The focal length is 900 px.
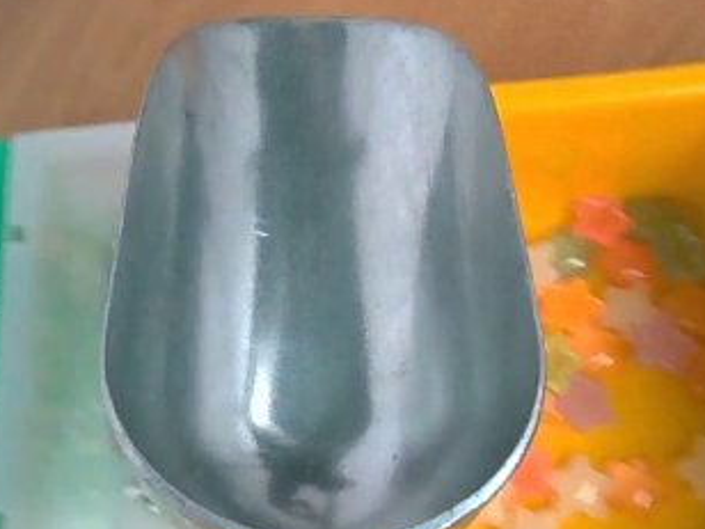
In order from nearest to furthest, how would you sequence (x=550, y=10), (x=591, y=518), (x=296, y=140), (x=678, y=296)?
(x=296, y=140) → (x=591, y=518) → (x=678, y=296) → (x=550, y=10)

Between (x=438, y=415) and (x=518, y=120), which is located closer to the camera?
(x=438, y=415)

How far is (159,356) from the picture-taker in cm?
12.8

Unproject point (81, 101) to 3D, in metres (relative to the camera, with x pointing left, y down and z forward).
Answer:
(0.117, -0.070, 0.385)

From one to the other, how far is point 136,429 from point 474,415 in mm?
46

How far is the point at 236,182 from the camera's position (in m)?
0.145

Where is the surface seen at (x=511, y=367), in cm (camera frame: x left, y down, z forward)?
(-2.2, 1.4, 12.5)

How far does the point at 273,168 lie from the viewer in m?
0.147

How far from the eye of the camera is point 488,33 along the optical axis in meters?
0.371

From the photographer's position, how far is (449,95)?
5.83 inches

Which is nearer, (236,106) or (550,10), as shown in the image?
(236,106)

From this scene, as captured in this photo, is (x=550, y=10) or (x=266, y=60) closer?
(x=266, y=60)

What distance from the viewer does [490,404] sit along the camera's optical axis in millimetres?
124

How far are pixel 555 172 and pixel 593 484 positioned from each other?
0.348 ft

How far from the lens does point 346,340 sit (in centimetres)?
13.5

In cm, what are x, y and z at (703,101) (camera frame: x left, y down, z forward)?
(-10.4, -4.8, 26.9)

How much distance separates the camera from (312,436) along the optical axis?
0.129 m

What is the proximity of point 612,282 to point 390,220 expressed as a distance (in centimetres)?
20.0

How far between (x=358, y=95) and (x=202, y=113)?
1.02 inches

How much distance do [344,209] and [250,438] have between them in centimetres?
3.9

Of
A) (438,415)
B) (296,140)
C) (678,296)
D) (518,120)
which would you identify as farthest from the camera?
(678,296)

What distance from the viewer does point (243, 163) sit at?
147 millimetres
